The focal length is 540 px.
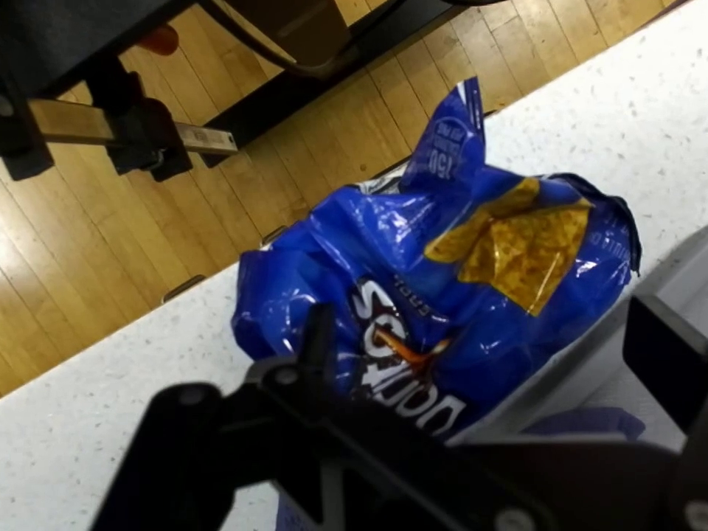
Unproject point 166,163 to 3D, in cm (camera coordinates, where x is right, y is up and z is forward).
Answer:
(-10.3, 5.6, 30.1)

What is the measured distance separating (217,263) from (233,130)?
0.900 ft

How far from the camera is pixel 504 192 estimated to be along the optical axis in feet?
0.476

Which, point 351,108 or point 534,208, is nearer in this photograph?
point 534,208

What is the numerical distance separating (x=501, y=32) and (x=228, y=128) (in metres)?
0.538

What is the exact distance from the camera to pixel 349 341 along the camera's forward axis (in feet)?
0.582

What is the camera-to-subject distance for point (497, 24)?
38.38 inches

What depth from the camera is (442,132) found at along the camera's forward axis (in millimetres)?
158

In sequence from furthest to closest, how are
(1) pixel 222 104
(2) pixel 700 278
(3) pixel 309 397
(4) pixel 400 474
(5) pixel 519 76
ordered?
(1) pixel 222 104, (5) pixel 519 76, (2) pixel 700 278, (3) pixel 309 397, (4) pixel 400 474

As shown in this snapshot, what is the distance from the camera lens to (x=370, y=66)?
1.011m

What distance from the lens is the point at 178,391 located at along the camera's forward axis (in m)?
0.110

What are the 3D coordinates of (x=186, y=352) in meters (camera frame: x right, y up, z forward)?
(-0.072, -0.037, 0.238)

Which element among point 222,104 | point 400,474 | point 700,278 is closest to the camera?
point 400,474

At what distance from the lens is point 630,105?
0.653 ft

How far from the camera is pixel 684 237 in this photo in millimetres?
207

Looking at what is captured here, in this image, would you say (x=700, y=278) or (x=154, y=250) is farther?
(x=154, y=250)

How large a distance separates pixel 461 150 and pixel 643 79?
0.325 ft

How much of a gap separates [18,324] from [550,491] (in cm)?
134.5

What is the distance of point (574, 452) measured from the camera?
0.089m

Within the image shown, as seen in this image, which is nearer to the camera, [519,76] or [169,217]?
[519,76]

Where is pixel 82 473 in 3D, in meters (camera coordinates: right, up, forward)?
(-0.124, -0.095, 0.255)

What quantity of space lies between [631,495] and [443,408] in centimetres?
10.6
